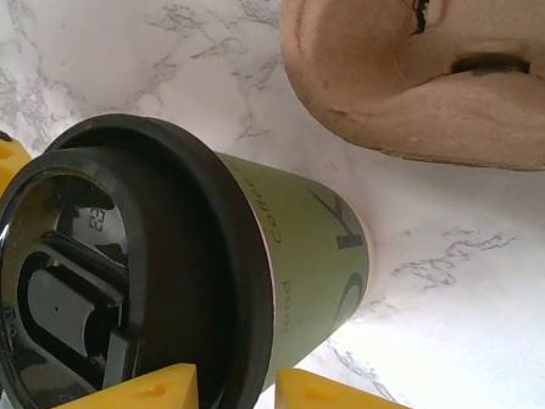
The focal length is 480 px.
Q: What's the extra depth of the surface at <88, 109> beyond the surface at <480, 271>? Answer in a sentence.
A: That's about 11.4cm.
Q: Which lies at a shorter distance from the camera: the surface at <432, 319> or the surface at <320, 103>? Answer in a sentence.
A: It's the surface at <320, 103>.
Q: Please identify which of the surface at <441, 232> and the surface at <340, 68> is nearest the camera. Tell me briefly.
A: Should be the surface at <340, 68>.
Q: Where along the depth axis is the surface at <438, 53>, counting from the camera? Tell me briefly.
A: Roughly 16.0cm from the viewpoint.
